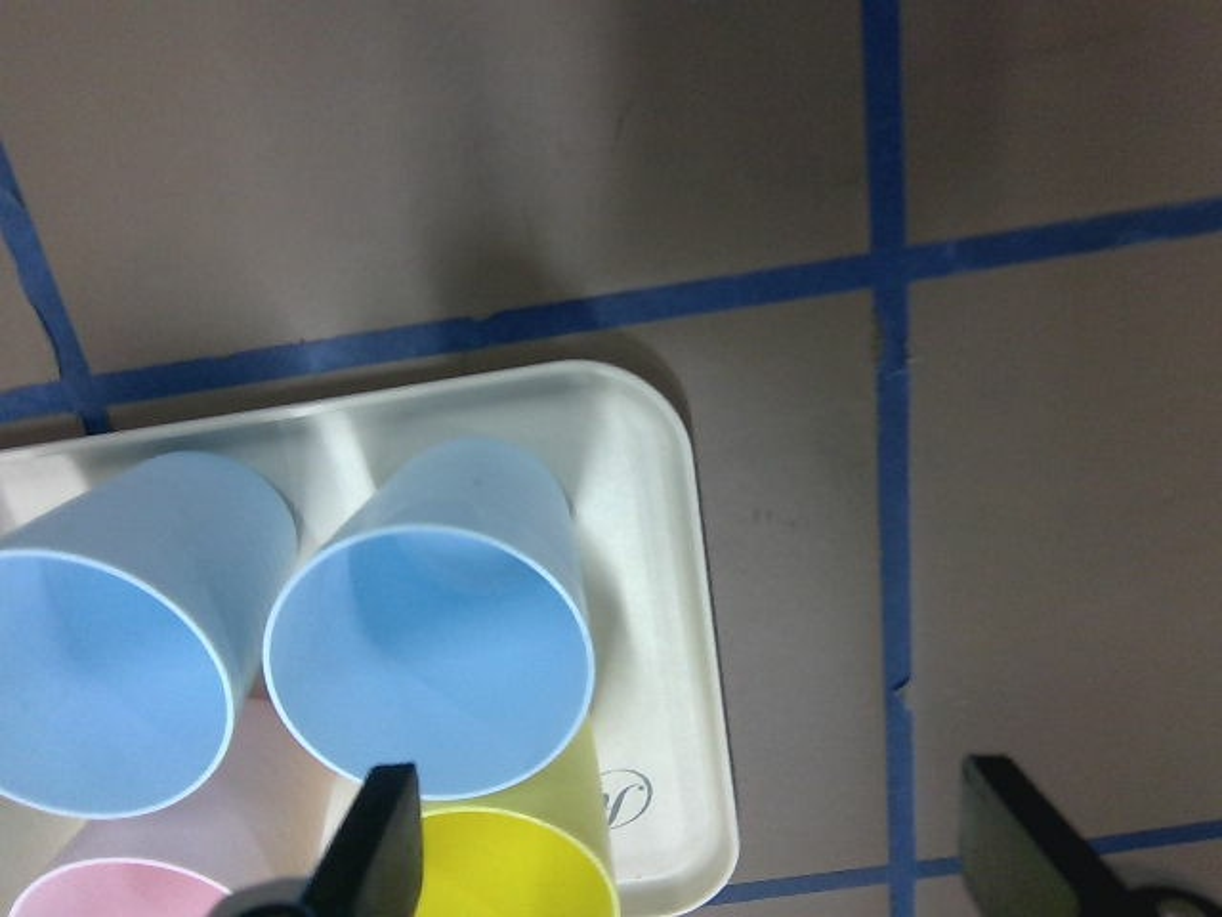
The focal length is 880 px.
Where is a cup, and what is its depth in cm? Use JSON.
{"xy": [125, 679], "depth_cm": 23.6}
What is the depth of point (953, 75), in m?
0.246
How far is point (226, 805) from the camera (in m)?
0.266
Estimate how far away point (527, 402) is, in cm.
27.6
